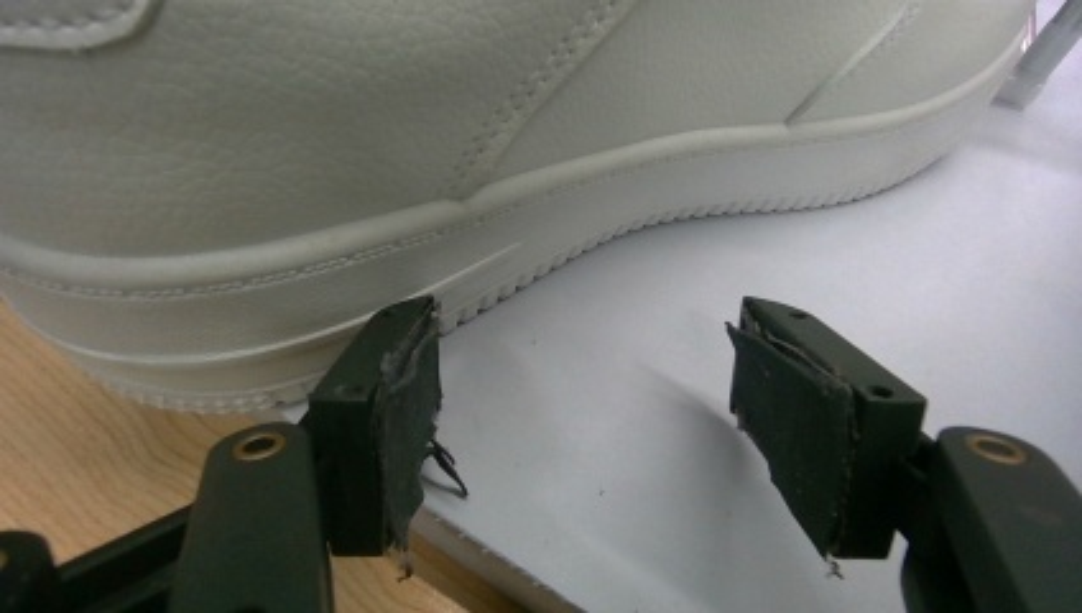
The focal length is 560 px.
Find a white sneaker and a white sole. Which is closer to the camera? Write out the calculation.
White sneaker: at (287, 162), depth ≈ 7.2 cm
White sole: at (463, 251), depth ≈ 10.1 cm
Depths: 7.2 < 10.1
Closer: white sneaker
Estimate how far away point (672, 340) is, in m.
0.123
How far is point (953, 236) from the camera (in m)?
0.154
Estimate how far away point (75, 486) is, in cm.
11.4
